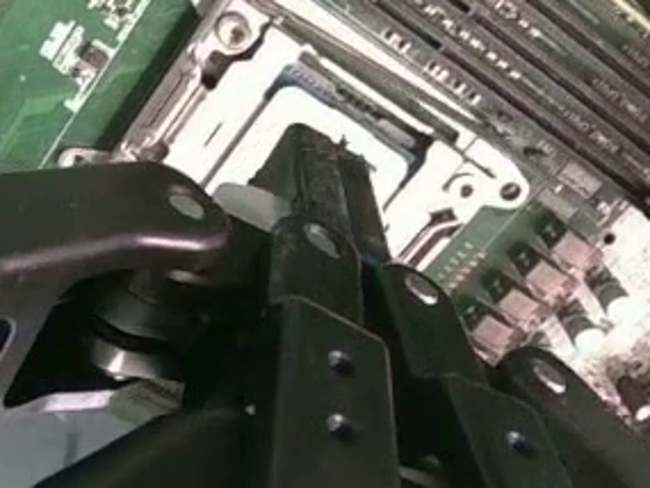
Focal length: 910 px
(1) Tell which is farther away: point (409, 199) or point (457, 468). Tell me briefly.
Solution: Of point (409, 199) and point (457, 468), the more remote from the camera is point (409, 199).
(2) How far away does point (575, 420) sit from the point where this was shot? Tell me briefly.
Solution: In this image, the depth of point (575, 420) is roughly 11.3 cm.
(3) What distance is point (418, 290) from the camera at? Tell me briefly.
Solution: Looking through the camera, point (418, 290) is about 12.6 cm away.
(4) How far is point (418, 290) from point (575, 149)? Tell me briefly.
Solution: A string stretched from point (418, 290) to point (575, 149) would measure 12.3 cm.
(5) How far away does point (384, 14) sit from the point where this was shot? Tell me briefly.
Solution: The camera sees point (384, 14) at a depth of 21.0 cm.
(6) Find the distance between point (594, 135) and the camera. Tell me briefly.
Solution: Relative to the camera, point (594, 135) sits at a depth of 23.4 cm.
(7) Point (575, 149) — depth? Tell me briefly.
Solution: Looking through the camera, point (575, 149) is about 23.3 cm away.
